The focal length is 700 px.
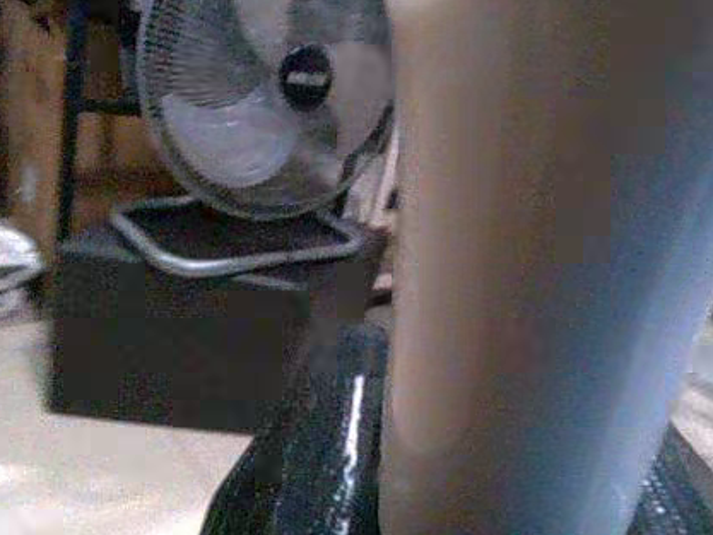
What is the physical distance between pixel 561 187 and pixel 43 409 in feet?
3.734

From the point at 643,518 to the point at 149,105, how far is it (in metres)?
0.916

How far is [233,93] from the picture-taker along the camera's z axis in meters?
0.953

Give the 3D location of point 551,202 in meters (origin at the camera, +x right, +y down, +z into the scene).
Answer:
(0.015, -0.005, 0.051)

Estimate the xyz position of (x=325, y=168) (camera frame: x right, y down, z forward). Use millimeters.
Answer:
(-47, -154, 1100)

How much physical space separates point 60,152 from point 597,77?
1123mm

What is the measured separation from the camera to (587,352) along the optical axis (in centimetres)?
5.5

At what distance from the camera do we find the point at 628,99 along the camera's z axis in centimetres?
4.7

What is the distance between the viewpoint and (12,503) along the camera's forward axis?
90.2 cm

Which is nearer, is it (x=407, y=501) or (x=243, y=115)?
(x=407, y=501)

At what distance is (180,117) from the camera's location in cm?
93.3

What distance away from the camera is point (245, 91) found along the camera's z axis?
0.960 m

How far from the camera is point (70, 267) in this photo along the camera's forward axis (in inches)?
37.98

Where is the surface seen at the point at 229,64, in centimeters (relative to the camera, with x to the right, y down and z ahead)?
(-16.6, -26.8, 93.4)

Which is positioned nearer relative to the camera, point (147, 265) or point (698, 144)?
point (698, 144)

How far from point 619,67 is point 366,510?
0.040 meters

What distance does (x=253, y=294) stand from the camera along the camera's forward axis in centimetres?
101.2

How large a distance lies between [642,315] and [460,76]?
24 mm

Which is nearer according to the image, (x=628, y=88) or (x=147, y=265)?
(x=628, y=88)

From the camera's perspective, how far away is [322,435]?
0.064 metres

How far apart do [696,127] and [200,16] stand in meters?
0.921
